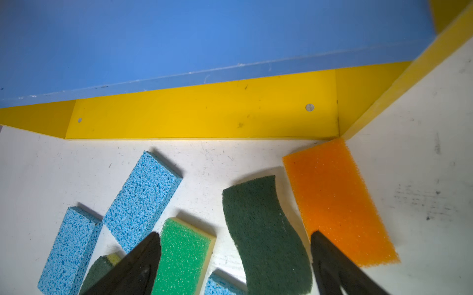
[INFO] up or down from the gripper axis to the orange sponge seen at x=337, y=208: down
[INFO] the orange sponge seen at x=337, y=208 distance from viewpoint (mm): 167
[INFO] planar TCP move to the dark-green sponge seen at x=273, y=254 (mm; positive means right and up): +40, -83
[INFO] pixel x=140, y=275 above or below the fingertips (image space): below
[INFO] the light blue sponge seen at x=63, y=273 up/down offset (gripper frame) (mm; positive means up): -198
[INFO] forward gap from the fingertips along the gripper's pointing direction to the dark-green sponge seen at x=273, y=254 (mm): 42
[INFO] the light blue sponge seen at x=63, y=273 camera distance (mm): 259
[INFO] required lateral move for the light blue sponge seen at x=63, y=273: left
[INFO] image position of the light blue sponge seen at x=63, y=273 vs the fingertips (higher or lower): lower
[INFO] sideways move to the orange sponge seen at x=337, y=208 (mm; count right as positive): +104
